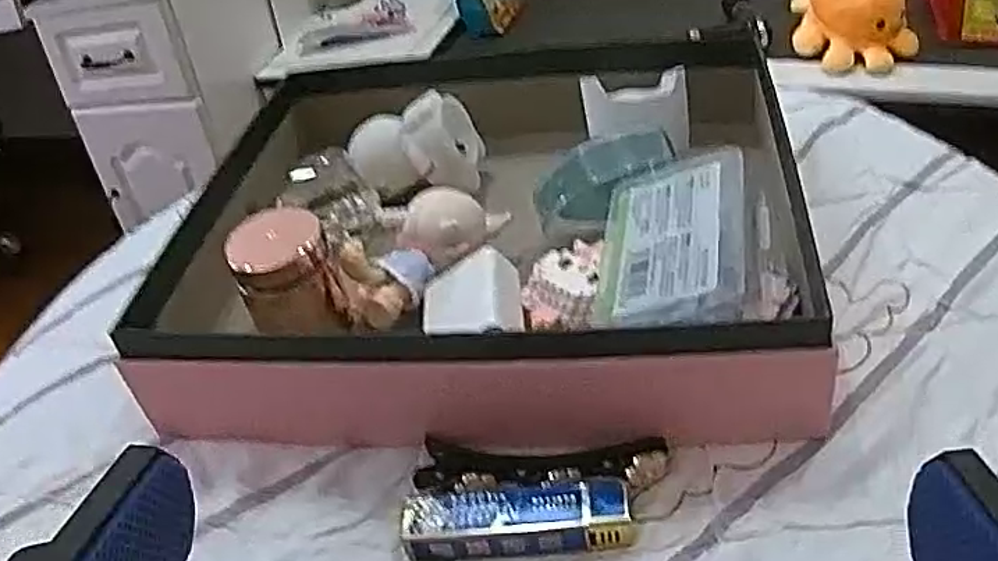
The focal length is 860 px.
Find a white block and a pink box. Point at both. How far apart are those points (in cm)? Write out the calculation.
White block: at (475, 297), depth ≈ 34.2 cm
Pink box: at (478, 396), depth ≈ 30.6 cm
Gap in the image plane ≈ 3.3 cm
Depth gap = 34.2 − 30.6 = 3.6 cm
Distance = √(gap in the image plane² + depth gap²) = √(3.3² + 3.6²) = 4.9 cm
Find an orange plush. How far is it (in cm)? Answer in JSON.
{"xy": [853, 11], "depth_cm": 115.4}
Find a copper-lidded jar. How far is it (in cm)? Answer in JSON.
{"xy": [277, 267], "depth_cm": 34.5}
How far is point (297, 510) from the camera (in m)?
0.304
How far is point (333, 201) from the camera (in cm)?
43.2
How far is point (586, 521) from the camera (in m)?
0.276
